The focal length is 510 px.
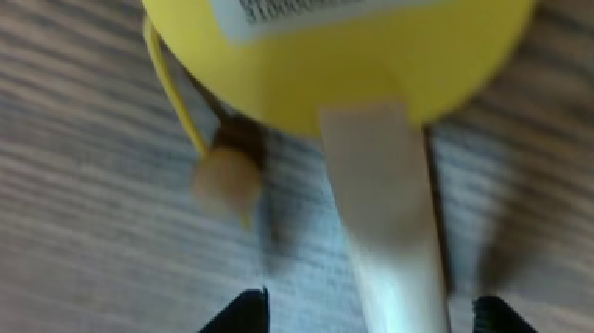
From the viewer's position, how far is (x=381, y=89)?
0.069 m

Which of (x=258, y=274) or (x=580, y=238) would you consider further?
(x=258, y=274)

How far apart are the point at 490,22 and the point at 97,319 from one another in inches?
4.47

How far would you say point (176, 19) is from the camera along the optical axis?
0.070 meters

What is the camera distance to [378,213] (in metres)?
0.078

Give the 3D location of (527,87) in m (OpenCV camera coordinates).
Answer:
(0.036, -0.012, 0.075)

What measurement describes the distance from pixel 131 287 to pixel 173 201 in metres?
0.030

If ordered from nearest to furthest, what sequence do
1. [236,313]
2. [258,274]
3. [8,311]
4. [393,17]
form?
[393,17]
[236,313]
[258,274]
[8,311]

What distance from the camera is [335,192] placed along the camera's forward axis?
0.079m

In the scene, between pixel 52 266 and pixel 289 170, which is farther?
pixel 52 266

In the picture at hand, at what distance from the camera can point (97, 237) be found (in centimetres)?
11.4

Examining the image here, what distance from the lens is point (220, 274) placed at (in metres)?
0.113

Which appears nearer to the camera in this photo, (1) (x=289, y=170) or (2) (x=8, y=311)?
(1) (x=289, y=170)

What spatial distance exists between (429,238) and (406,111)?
2.4 centimetres

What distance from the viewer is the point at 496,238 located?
93 millimetres

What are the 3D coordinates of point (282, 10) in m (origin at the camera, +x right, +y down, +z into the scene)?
(-0.002, -0.020, 0.066)

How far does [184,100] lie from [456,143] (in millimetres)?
47

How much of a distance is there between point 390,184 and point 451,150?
0.016 meters

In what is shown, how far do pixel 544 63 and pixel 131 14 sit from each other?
2.56 inches

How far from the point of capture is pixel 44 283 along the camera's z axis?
127 mm

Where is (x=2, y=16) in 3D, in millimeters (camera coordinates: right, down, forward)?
(-47, -25, 88)

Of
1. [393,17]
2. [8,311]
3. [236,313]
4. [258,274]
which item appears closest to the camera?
[393,17]

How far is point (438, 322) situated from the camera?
0.291 ft
